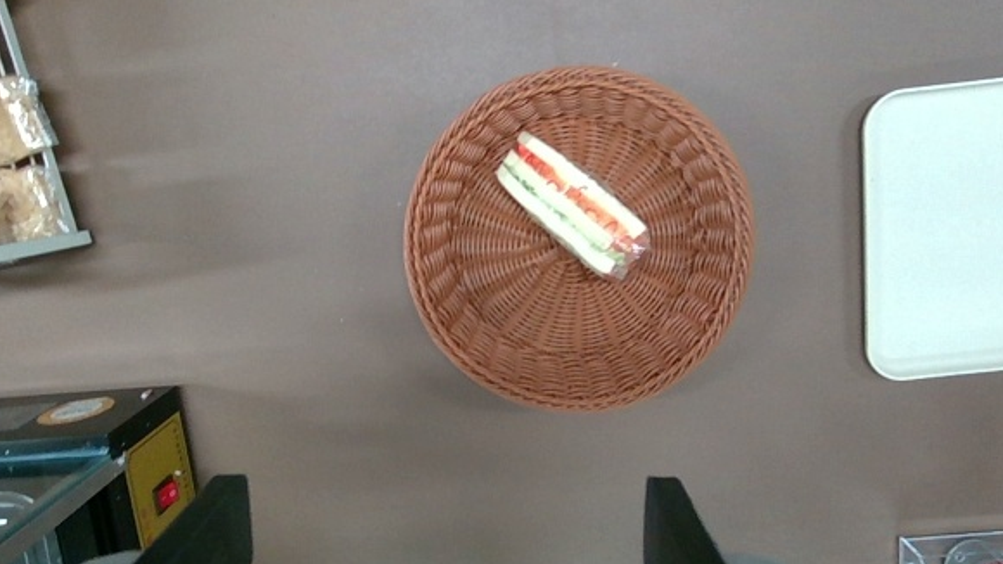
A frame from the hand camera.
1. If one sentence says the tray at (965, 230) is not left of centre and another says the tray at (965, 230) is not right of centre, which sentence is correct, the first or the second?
the first
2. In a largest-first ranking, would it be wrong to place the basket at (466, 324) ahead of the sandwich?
no
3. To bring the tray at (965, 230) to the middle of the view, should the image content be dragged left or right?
left
